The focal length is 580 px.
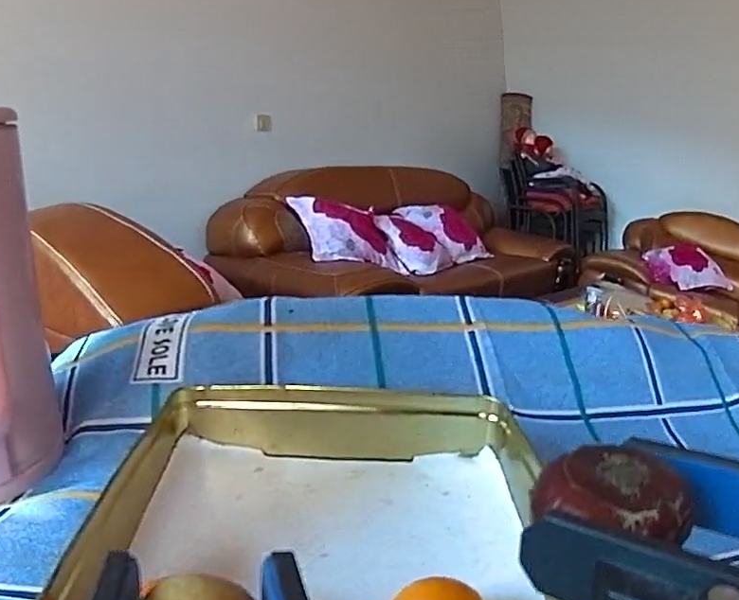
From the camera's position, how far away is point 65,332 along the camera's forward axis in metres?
1.164

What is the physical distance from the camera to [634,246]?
142.37 inches

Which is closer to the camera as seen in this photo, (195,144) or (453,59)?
(195,144)

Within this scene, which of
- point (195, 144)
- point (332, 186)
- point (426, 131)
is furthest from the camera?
point (426, 131)

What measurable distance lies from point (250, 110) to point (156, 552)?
278.1 centimetres

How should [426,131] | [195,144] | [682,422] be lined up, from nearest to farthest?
1. [682,422]
2. [195,144]
3. [426,131]

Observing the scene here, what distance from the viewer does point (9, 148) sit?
0.879 feet

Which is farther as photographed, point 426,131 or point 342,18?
point 426,131

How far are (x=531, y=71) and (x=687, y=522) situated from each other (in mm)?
4772

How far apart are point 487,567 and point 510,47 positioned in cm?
481.2

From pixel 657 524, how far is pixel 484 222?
12.071ft

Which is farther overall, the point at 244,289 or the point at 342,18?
the point at 342,18

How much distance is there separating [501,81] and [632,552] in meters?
4.775

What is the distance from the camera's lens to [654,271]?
3136mm

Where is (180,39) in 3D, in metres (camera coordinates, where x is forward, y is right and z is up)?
(2.418, -0.774, 1.253)

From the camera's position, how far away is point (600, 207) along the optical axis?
13.015ft

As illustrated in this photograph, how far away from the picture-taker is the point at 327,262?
92.38 inches

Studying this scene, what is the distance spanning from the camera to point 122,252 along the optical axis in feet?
3.885

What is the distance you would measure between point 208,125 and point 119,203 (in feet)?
1.942

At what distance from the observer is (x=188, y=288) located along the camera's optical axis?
1.184m

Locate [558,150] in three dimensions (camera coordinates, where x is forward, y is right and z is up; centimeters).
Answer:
(428.3, 151.8, 119.8)

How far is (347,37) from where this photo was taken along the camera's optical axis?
124.33 inches

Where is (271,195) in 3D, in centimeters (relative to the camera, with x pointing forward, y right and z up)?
(272.6, -44.6, 50.5)
